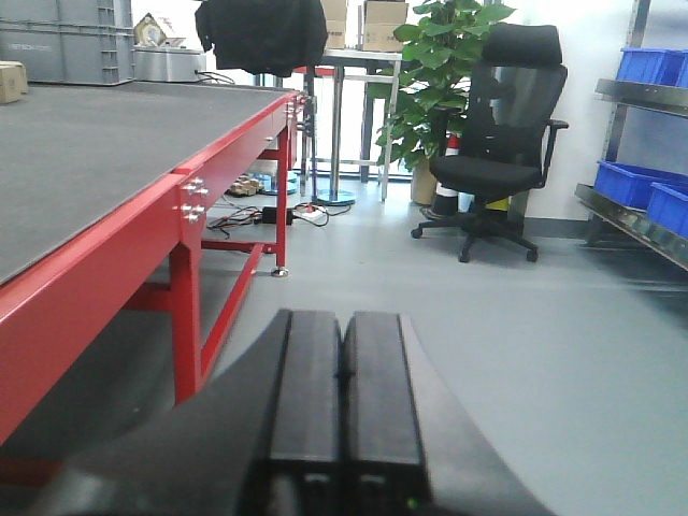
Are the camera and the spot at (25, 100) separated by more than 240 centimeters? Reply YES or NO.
NO.

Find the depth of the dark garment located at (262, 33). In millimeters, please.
Estimated at 2443 millimeters.

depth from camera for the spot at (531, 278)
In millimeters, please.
2503 millimeters or so.

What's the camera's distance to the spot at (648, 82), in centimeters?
240.1 centimeters from the camera.

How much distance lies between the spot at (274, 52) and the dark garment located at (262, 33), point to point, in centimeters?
~9.3 centimeters

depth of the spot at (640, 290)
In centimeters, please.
Looks like 243.0 centimeters.

